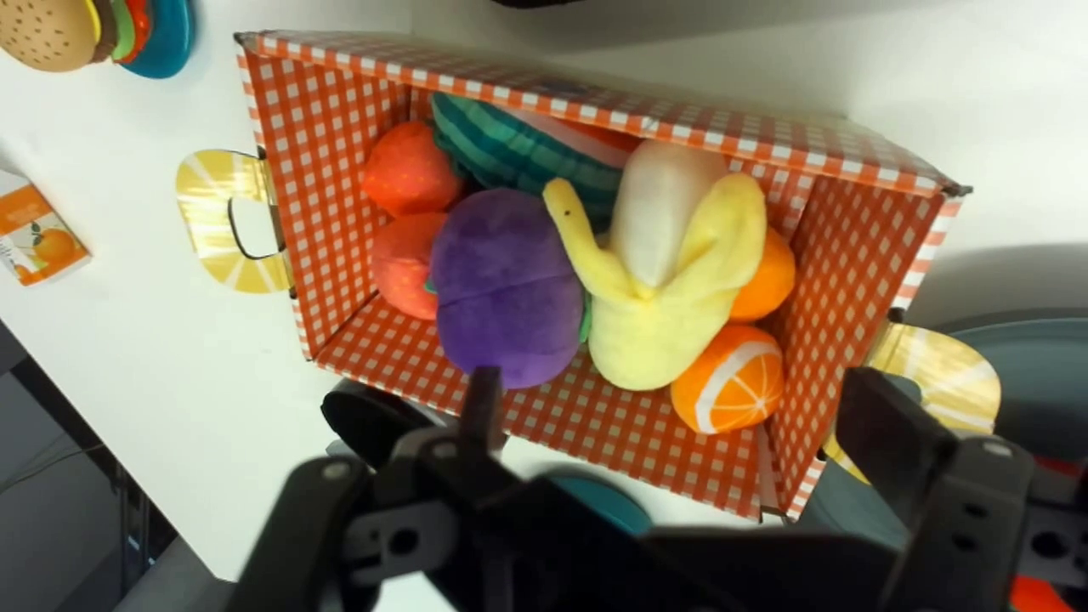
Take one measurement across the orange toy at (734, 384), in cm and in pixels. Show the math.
Real size ≈ 5.6 cm
Edges: (693, 429), (774, 341)
Apparent size = √((774 − 693)² + (429 − 341)²) = 120 px
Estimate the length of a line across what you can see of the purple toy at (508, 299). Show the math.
Real size ≈ 8.4 cm
Edges: (493, 189), (520, 388)
Apparent size = √((520 − 493)² + (388 − 189)²) = 201 px
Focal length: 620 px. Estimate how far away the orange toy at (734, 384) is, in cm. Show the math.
Distance from the camera = focal length × real size ÷ apparent size = 620 × 5.6 ÷ 120 = 28.9 cm
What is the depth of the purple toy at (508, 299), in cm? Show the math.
Distance from the camera = focal length × real size ÷ apparent size = 620 × 8.4 ÷ 201 = 25.9 cm
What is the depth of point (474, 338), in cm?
25.1
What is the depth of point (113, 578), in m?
2.812
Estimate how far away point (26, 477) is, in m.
2.396
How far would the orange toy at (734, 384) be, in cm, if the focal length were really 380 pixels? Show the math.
Distance from the camera = focal length × real size ÷ apparent size = 380 × 5.6 ÷ 120 = 17.7 cm
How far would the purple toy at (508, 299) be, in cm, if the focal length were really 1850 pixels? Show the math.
Distance from the camera = focal length × real size ÷ apparent size = 1850 × 8.4 ÷ 201 = 77.3 cm
